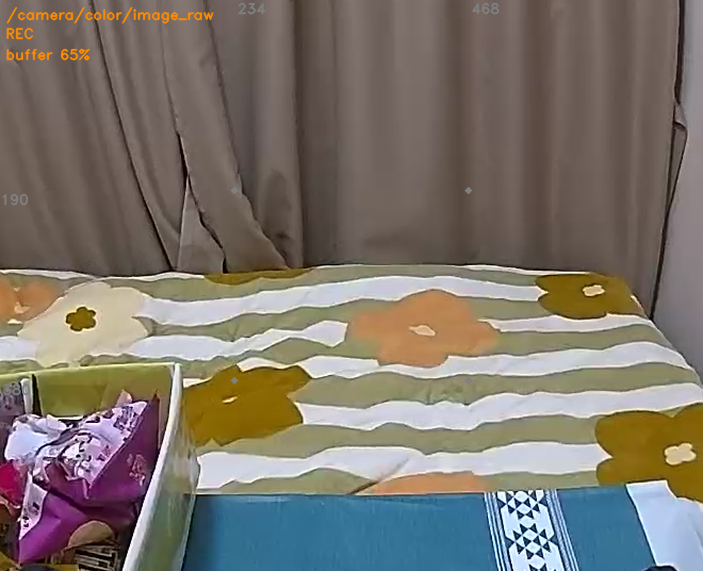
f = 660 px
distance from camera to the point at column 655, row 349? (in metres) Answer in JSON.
{"answer_m": 1.12}
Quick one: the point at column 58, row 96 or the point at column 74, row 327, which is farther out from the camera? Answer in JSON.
{"answer": "point at column 58, row 96"}
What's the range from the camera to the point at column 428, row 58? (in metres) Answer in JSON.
{"answer_m": 1.38}
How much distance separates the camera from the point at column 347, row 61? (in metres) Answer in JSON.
{"answer_m": 1.38}
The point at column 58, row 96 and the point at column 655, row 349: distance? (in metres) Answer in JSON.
{"answer_m": 1.42}
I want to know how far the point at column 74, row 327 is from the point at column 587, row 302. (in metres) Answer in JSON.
{"answer_m": 1.05}
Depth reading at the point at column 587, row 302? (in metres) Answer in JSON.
{"answer_m": 1.32}
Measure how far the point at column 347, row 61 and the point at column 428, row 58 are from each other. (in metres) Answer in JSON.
{"answer_m": 0.18}
